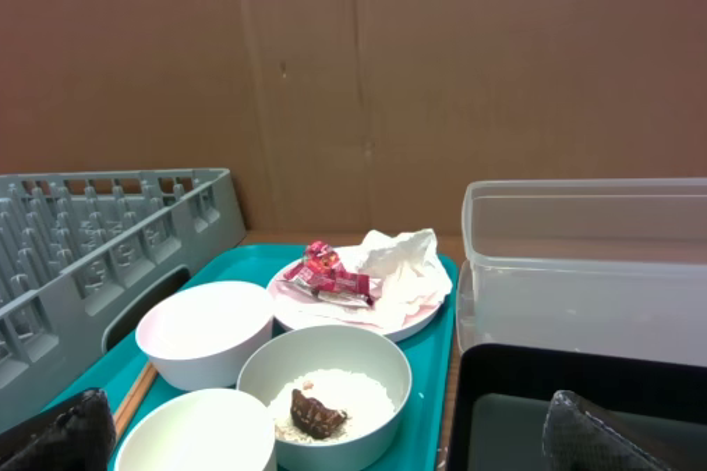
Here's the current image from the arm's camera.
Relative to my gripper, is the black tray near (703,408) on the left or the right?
Should be right.
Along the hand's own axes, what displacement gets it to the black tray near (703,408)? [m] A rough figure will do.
The gripper should go 0.25m to the right, 0.15m down and 0.16m forward.
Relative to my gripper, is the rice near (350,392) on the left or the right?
Should be right.
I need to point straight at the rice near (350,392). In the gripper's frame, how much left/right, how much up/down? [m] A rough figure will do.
To line the gripper up with the rice near (350,392) in its own frame, it should move 0.02m to the right and 0.17m down.
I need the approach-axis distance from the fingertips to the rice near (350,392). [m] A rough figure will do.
Roughly 0.20m ahead of the tips.
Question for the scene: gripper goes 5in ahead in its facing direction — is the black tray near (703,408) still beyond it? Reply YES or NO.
YES
